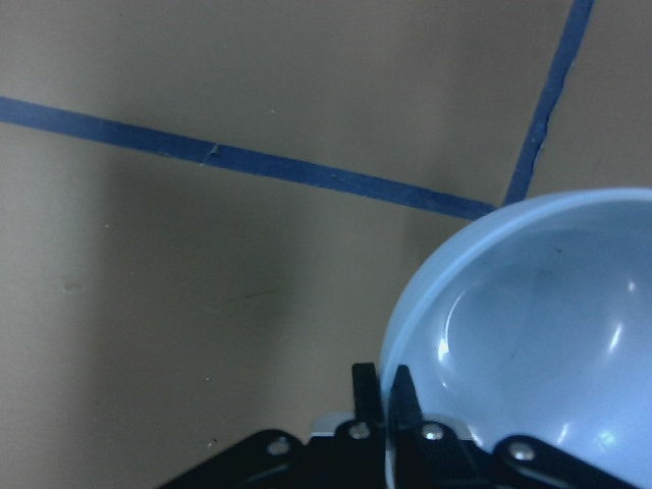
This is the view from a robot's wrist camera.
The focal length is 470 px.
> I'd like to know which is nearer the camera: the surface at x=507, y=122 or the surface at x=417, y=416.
It looks like the surface at x=417, y=416 is nearer.
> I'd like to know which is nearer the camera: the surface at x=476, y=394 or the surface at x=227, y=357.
It looks like the surface at x=476, y=394 is nearer.
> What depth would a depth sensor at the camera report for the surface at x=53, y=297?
Its depth is about 0.213 m.
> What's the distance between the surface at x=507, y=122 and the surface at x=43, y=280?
Around 0.219 m, point to point.
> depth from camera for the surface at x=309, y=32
Depth: 0.192 m.
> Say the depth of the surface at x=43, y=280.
About 0.210 m.
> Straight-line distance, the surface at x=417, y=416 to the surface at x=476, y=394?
Looks like 0.084 m.
